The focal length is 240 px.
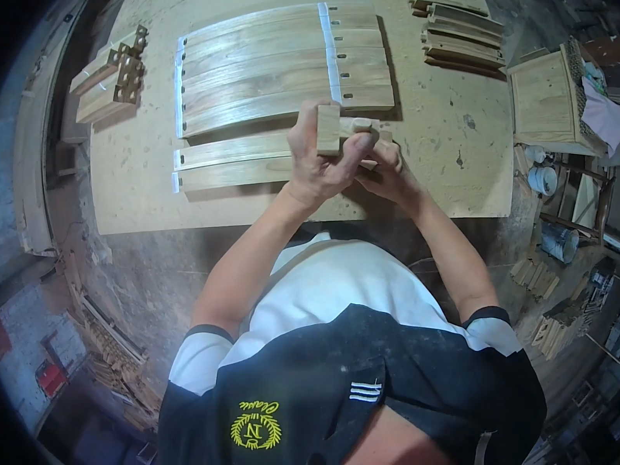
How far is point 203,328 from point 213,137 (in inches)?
14.69

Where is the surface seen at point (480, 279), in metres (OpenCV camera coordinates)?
(0.278, 0.078, 0.312)

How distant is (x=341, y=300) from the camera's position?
0.894 ft

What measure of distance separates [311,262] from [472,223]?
1.264 metres

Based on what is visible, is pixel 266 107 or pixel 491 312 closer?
pixel 491 312

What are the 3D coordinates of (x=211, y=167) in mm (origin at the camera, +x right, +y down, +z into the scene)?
(-199, -129, 437)

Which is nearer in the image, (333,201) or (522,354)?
(522,354)

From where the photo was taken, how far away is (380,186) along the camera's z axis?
0.333m

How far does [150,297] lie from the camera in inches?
63.04

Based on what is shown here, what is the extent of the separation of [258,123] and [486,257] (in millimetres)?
1611

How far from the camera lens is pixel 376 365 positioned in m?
0.191

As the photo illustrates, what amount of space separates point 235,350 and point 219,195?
36.4cm

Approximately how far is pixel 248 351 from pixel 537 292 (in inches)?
83.53

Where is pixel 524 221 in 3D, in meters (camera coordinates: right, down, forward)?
(1.537, -0.089, 1.198)

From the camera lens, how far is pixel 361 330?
228 mm

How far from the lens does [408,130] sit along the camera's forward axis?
439mm

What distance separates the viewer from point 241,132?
45.1 centimetres

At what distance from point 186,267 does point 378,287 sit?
5.018 feet

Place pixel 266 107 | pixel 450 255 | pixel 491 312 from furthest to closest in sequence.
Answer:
1. pixel 266 107
2. pixel 450 255
3. pixel 491 312

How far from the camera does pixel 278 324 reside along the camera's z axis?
0.836 feet

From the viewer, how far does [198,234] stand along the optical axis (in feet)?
4.493

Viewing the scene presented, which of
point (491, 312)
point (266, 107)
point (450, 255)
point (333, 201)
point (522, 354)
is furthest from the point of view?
point (333, 201)
